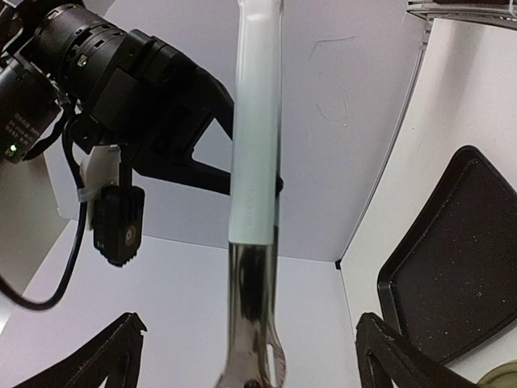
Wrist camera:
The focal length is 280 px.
Quick one: lateral offset from the jaws to the black tray at pixel column 460, row 267?
(A) right by 0.299 meters
(B) left by 0.299 meters

(A) right by 0.299 meters

How far ahead along the tool axis is the black tray at pixel column 460, row 267 from the TCP?
(A) 0.239 meters
(B) 0.167 meters

(B) 0.167 meters

